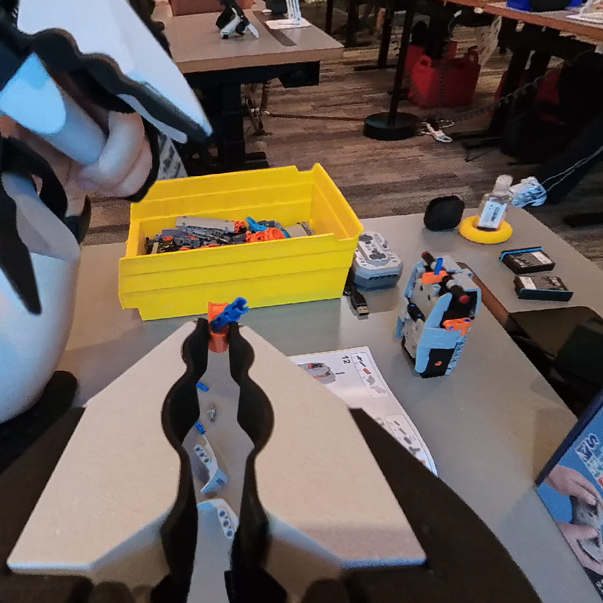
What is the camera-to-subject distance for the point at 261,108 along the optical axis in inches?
120.75

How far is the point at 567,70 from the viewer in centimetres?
254.5

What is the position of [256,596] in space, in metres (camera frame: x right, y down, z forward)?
(-0.033, 0.218, 0.280)

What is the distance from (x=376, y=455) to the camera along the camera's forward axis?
83mm

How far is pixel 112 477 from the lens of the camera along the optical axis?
69 millimetres

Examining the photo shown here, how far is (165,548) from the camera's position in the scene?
0.062m

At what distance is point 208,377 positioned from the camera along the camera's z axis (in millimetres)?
453

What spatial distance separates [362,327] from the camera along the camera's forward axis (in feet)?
1.756

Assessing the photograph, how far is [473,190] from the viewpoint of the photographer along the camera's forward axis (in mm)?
2628

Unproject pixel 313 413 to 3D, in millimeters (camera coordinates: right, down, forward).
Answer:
(2, 26, 92)

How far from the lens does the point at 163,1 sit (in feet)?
10.010
